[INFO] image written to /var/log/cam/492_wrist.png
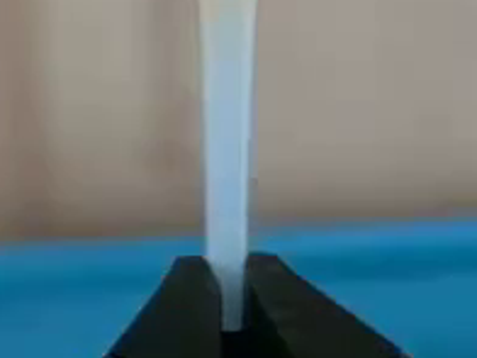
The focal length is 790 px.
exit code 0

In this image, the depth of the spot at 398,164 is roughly 27.7 cm.
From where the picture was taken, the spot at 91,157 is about 26.3 cm away.
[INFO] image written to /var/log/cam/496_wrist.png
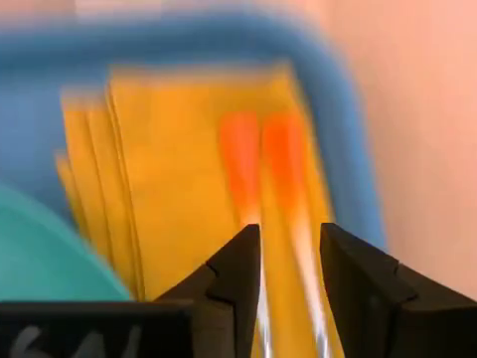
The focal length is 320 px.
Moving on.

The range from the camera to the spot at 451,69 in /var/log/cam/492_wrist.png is 27.6 cm.
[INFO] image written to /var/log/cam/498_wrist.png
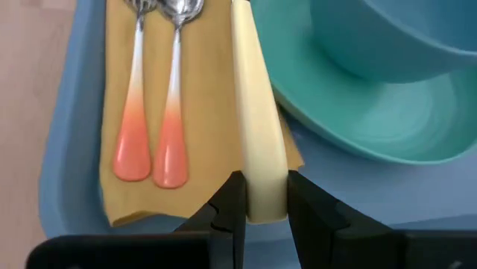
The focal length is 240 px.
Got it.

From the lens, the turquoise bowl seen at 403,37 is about 14.8 cm away.
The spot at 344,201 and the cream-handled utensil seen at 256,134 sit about 11.3 cm from each other.
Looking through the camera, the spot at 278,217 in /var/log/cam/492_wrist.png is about 27.3 cm away.
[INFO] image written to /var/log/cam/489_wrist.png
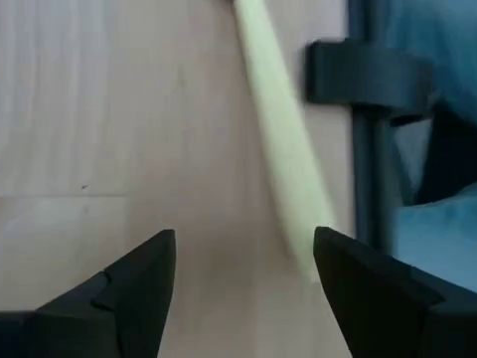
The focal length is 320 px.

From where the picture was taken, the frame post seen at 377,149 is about 14.7 cm away.
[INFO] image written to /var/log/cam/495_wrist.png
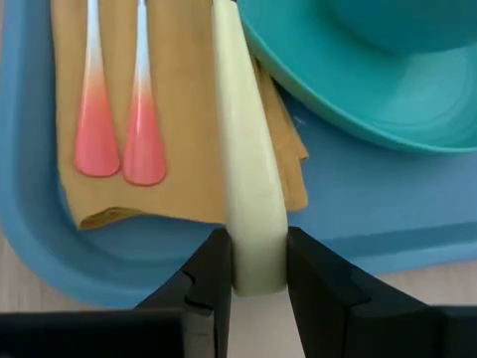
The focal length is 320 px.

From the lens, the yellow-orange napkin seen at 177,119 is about 17.2 cm away.
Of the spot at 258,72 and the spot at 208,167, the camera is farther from the spot at 258,72.
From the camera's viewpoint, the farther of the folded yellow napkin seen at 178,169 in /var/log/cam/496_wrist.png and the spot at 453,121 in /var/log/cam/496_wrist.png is the spot at 453,121 in /var/log/cam/496_wrist.png.
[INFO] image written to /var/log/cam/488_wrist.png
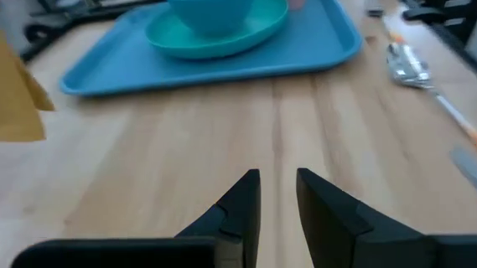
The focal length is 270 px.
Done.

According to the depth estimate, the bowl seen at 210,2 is 38.9 cm from the camera.
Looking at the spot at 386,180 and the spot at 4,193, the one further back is the spot at 4,193.
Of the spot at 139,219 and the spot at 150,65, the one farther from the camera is the spot at 150,65.
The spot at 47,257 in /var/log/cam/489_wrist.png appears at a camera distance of 10.9 cm.
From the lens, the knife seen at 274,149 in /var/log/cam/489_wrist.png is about 13.4 cm away.
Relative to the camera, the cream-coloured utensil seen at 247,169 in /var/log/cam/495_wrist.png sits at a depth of 10.7 cm.
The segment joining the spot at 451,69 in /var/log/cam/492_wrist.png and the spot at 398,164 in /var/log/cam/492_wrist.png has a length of 3.7 cm.
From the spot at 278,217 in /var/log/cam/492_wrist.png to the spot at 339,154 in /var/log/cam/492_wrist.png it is 3.0 cm.
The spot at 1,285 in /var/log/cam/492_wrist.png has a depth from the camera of 24.8 cm.
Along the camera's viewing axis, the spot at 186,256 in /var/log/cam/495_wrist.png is 15.8 cm out.
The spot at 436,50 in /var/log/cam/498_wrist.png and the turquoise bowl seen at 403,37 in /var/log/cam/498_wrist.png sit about 2.2 cm from each other.
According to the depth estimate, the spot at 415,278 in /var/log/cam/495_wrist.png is 19.4 cm from the camera.
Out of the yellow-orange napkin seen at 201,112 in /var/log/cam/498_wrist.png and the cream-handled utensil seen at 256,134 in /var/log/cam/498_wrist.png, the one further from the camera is the yellow-orange napkin.
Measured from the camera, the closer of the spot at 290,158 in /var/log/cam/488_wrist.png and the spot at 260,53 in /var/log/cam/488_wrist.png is the spot at 290,158 in /var/log/cam/488_wrist.png.
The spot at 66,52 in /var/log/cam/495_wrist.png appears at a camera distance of 16.7 cm.
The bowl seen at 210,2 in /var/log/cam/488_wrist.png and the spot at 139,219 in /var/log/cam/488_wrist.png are 30.5 cm apart.
